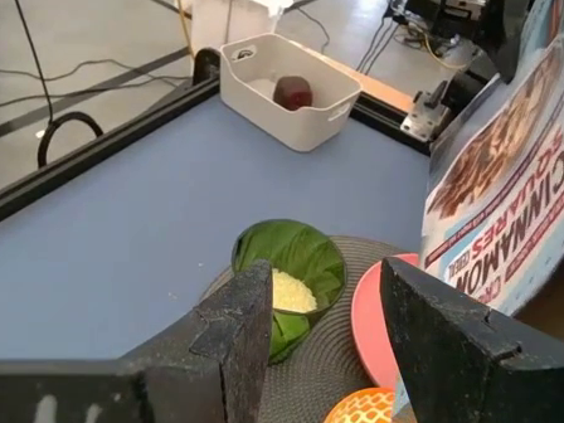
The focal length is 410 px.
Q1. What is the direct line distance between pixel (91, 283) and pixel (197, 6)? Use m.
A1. Roughly 1.729 metres in a straight line.

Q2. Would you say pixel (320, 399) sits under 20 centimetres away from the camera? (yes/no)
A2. no

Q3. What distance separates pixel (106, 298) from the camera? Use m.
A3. Roughly 0.378 metres from the viewpoint.

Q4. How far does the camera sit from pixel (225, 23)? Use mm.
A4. 1822 millimetres, roughly.

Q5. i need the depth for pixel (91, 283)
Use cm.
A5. About 38.6 centimetres from the camera.

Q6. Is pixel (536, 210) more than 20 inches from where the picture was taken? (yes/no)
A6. no

